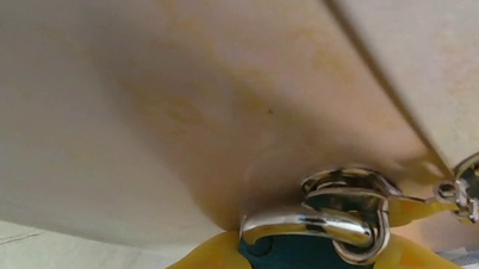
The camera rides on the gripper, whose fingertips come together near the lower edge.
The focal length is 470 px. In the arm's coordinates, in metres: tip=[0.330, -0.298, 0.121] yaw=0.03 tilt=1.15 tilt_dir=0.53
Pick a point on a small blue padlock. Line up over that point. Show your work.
Small blue padlock: at (298, 262)
Where the gripper would land: (14, 209)
Offset right in the picture ~ -0.015 m, after correcting for the viewing angle (in raw pixels, the point is right of the landing spot)
Offset up in the picture ~ 0.006 m, after correcting for the viewing angle (in raw pixels, the point is below the landing spot)
Picture right, in the arm's axes = (cos(yaw), sin(yaw)) = (cos(0.03), sin(0.03)) = (1.000, 0.030)
Picture up, in the arm's axes = (-sin(yaw), cos(yaw)) = (-0.030, 1.000)
Move = offset right * picture right + offset up * picture up = -0.015 * (1.000, 0.030) + 0.006 * (-0.030, 1.000) = (-0.015, 0.006) m
New position = tip + move = (0.330, -0.298) + (-0.015, 0.006) = (0.315, -0.292) m
Length of the move = sqrt((-0.015)**2 + 0.006**2) = 0.016 m
Lined up to begin with (within 0.02 m)? 0.016 < 0.02, so yes
